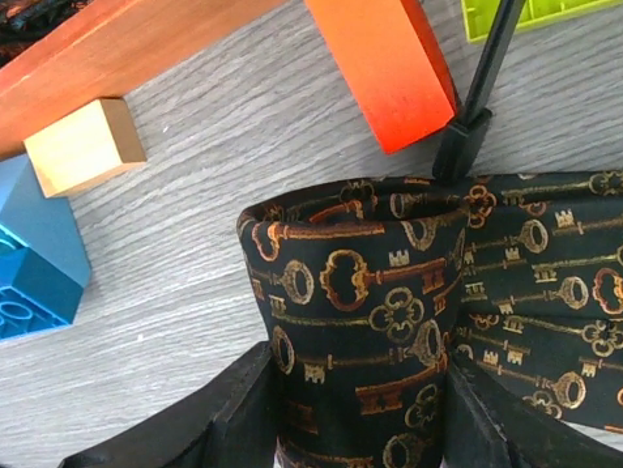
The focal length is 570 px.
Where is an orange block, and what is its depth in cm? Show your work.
Position in the image: (363, 5)
Endpoints: (340, 66), (426, 21)
Apparent size = sqrt((426 - 340)^2 + (66 - 21)^2) = 97 px
Real size ≈ 2.6 cm
Distance = focal length * real size / apparent size = 570 * 2.6 / 97 = 15.3 cm
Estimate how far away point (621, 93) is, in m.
0.14
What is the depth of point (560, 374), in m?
0.17
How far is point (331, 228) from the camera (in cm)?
11.0
